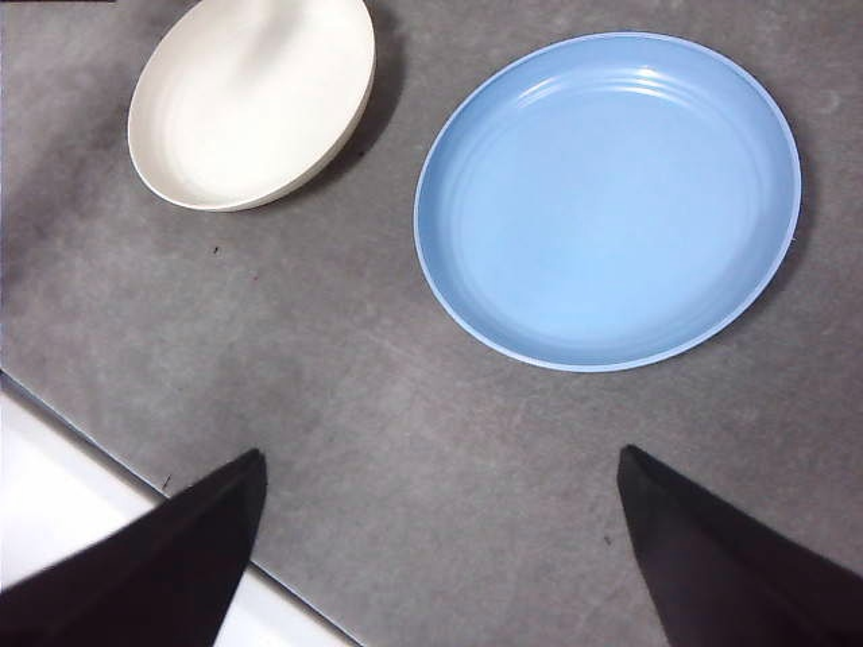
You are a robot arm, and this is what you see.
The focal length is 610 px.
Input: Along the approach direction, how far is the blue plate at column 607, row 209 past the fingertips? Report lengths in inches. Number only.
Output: 9.4
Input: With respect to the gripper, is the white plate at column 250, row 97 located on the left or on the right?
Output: left
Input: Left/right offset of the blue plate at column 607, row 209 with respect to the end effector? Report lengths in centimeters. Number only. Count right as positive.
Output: 9.3
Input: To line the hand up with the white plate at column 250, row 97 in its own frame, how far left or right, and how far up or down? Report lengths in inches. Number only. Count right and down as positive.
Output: -5.6, -2.5
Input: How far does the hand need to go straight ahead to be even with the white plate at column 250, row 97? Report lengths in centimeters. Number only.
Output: 38.1
